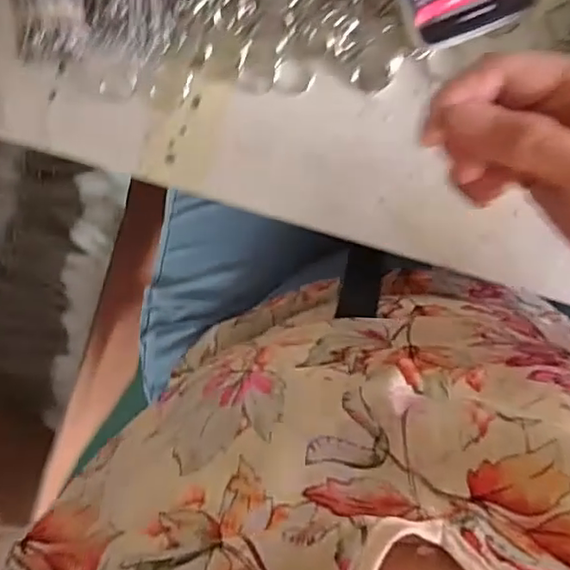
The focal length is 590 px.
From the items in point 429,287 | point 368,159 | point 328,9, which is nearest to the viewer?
point 328,9

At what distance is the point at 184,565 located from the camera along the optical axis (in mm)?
214

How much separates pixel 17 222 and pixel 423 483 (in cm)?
82.4

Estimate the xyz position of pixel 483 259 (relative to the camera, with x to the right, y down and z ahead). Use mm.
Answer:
(125, -23, 399)

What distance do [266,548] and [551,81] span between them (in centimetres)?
19.3

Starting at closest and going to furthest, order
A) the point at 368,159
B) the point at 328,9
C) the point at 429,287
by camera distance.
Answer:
the point at 328,9 → the point at 368,159 → the point at 429,287

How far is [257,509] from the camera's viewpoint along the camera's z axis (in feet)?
0.795

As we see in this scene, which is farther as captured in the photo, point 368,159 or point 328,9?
point 368,159

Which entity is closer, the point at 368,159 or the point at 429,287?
the point at 368,159

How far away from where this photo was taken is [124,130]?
1.219 feet

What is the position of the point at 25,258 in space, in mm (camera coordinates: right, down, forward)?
(-413, -49, 906)

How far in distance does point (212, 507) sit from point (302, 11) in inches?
10.65

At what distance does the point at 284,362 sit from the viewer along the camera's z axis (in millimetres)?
292

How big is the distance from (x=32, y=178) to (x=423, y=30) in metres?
0.729

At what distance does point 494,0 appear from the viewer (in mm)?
335

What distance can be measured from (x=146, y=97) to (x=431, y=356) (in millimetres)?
231

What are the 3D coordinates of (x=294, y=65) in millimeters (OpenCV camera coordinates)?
(6, -142, 358)

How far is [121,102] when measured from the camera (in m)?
0.365

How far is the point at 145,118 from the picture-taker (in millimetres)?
370

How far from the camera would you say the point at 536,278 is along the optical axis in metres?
0.397

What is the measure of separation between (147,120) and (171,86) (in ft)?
0.090

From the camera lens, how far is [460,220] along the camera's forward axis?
39.3cm
